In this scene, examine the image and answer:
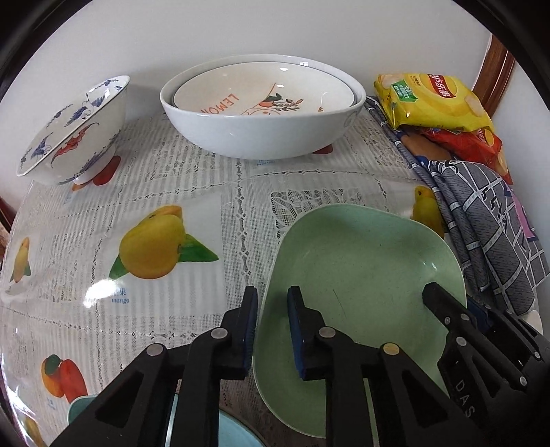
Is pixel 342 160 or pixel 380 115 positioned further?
pixel 380 115

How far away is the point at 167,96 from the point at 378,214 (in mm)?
206

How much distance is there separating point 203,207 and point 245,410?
14.6 cm

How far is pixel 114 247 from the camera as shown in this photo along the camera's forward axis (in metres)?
0.14

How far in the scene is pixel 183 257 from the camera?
0.14 metres

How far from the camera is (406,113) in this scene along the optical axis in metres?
0.19

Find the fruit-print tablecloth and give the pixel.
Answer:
[193,193]

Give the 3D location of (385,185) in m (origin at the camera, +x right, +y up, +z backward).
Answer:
(0.108, 0.051, -0.176)

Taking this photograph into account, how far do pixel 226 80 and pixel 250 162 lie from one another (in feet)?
0.43

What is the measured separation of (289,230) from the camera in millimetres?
123

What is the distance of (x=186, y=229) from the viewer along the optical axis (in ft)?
0.48

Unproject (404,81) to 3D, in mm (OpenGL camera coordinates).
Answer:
(182, 216, -184)

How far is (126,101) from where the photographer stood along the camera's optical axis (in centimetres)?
21.7

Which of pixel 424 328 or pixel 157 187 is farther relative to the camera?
pixel 157 187

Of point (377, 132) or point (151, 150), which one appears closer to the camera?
point (151, 150)

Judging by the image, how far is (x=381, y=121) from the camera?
237 millimetres

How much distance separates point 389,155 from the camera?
0.684 feet

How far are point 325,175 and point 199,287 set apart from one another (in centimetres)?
13.9
